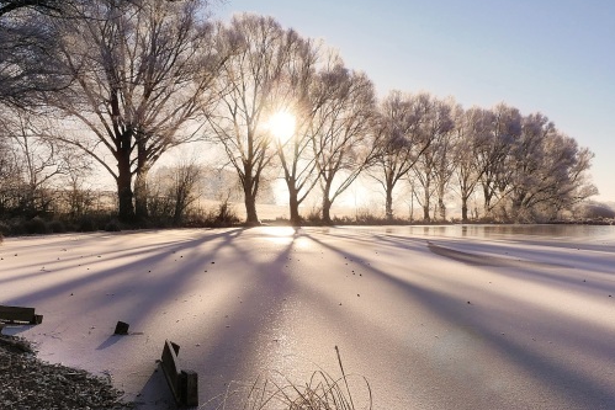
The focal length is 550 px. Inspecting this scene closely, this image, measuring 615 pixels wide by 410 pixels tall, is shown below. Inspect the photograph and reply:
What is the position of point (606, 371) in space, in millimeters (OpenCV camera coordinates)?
(2208, 1220, 3763)

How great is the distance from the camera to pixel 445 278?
888 cm

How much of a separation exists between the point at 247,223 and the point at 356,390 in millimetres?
27413

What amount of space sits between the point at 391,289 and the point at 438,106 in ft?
128

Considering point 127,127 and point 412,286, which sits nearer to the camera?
point 412,286

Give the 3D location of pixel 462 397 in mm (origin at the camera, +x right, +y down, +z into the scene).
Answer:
(998, 1231, 3328)

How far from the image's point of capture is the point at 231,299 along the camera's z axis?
6.99 meters

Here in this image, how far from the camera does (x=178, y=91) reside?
2642 cm

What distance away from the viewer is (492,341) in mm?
4673

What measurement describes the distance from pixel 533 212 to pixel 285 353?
49.3m

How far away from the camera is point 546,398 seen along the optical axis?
3.25 m

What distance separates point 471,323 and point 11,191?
15.2m

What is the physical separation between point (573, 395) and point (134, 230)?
22196 millimetres

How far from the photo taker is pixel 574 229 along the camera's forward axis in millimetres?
30195

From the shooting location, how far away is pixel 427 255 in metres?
13.2

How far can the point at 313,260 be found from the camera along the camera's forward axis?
11.8 metres

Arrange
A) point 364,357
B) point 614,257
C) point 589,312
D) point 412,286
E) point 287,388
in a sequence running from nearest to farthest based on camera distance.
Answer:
point 287,388
point 364,357
point 589,312
point 412,286
point 614,257

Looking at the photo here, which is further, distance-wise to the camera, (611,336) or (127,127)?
(127,127)

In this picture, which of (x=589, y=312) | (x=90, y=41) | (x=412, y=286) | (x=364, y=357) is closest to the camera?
(x=364, y=357)

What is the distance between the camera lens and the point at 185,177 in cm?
2853

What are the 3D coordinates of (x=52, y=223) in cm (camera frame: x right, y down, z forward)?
(-924, 81, 2116)

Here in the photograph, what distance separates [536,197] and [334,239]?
36.9 metres

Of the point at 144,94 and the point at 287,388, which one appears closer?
the point at 287,388
